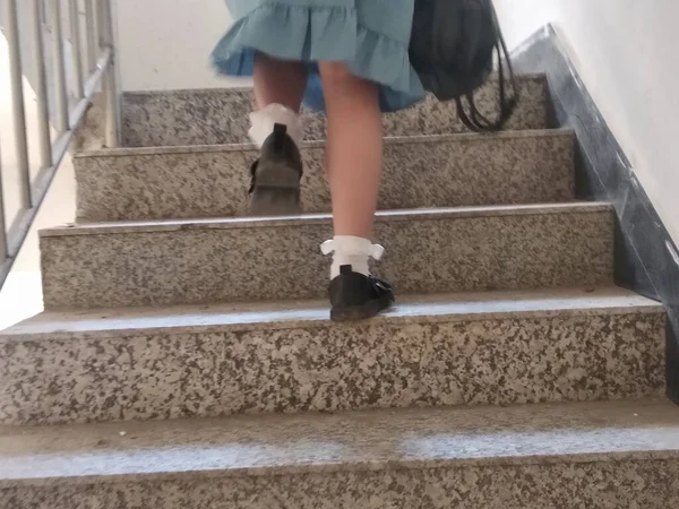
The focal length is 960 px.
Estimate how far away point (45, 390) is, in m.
1.709
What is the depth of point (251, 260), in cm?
195.6
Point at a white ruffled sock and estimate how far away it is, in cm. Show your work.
Pixel: (351, 253)
Endpoints: (321, 251), (383, 253)
Apparent span = √((383 - 321)² + (253 - 251)²) = 62 px
Real span ≈ 11.0 cm
Distance from the camera = focal length · real span / apparent span = 960 · 11.0 / 62 = 170.3 cm
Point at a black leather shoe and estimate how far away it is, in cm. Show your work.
Pixel: (276, 177)
Endpoints: (272, 215), (282, 124)
Apparent span = √((282 - 272)² + (215 - 124)²) = 92 px
Real span ≈ 16.1 cm
Distance from the camera = focal length · real span / apparent span = 960 · 16.1 / 92 = 168.0 cm
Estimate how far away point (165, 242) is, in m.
1.948
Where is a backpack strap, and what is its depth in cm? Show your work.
Pixel: (504, 100)
Endpoints: (482, 131), (493, 7)
Apparent span = √((493 - 482)² + (131 - 7)²) = 124 px
Real span ≈ 26.7 cm
Distance from the camera = focal length · real span / apparent span = 960 · 26.7 / 124 = 206.7 cm
